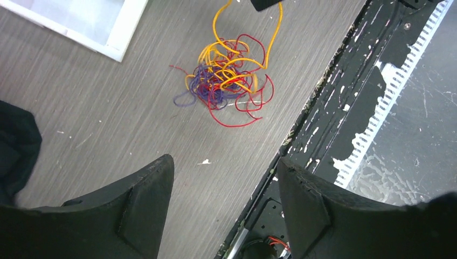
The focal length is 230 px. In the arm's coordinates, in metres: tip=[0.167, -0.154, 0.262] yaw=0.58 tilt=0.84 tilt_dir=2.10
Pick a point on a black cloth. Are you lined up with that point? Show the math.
Black cloth: pixel (19, 132)
Going straight down, the gripper lands at: (219, 136)
Gap right in the picture ≈ -0.313 m
Gap up in the picture ≈ 0.009 m
Picture right, in the arm's axes = (cos(yaw), sin(yaw)) = (cos(0.58), sin(0.58)) = (0.836, 0.548)
Picture up, in the arm's axes = (-sin(yaw), cos(yaw)) = (-0.548, 0.836)
Move = gap right × picture right + gap up × picture up = -0.313 × (0.836, 0.548) + 0.009 × (-0.548, 0.836) = (-0.267, -0.164) m
Goal = tip + move = (0.167, -0.154) + (-0.267, -0.164) = (-0.100, -0.318) m
Distance to move = √((-0.267)² + (-0.164)²) = 0.313 m
Lined up (within 0.02 m)? 0.313 ≥ 0.02, so no
